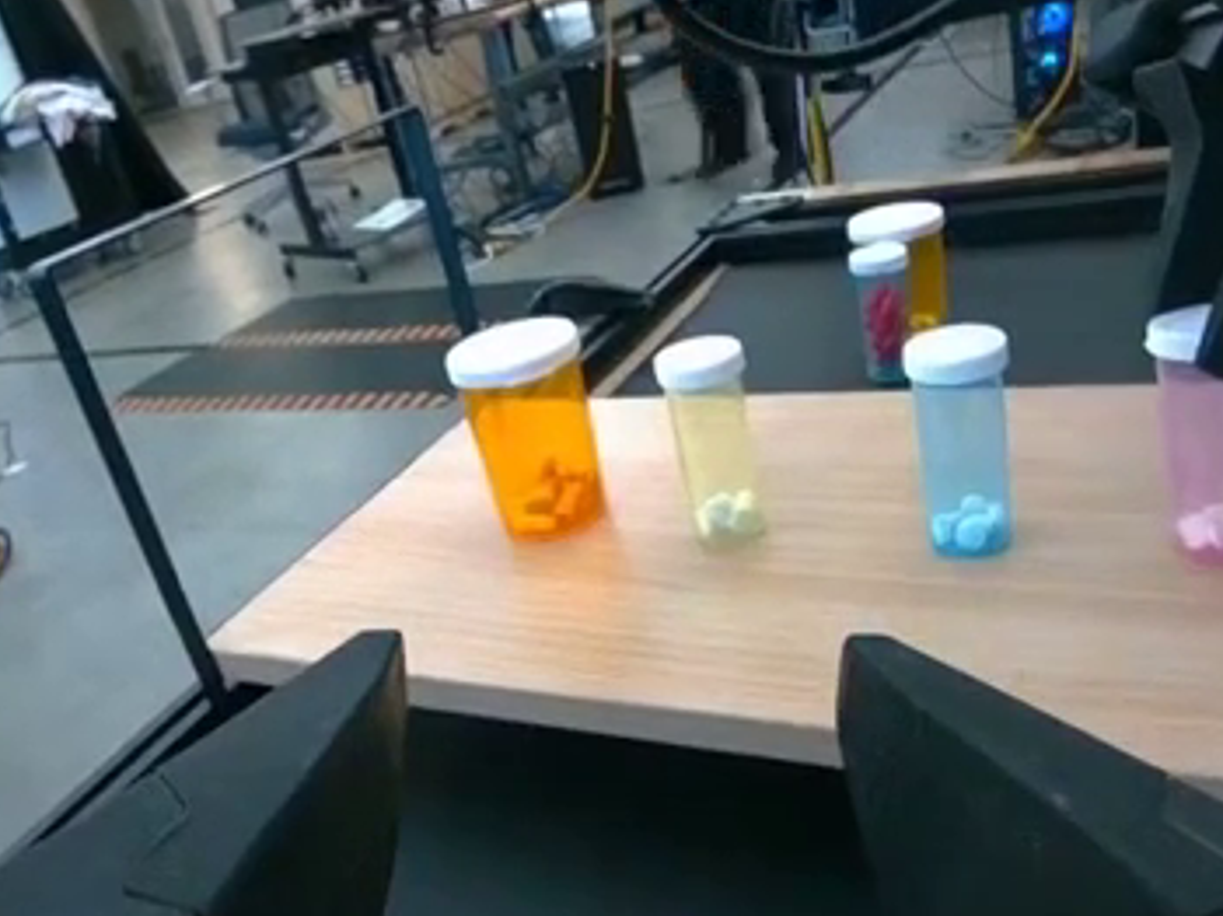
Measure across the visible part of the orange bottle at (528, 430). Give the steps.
Physical size ≈ 4.0 cm
Opposite edges: (474, 441), (590, 418)
Size in the image = sqrt((590 - 474)^2 + (441 - 418)^2) = 118 px
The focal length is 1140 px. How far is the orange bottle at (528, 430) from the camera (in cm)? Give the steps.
Distance from the camera = focal length * physical size / size in the image = 1140 * 4.0 / 118 = 38.6 cm
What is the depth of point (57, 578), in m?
2.20
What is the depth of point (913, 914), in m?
0.09
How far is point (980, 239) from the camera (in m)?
0.66
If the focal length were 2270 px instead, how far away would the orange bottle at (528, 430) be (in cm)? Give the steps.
Distance from the camera = focal length * physical size / size in the image = 2270 * 4.0 / 118 = 76.9 cm
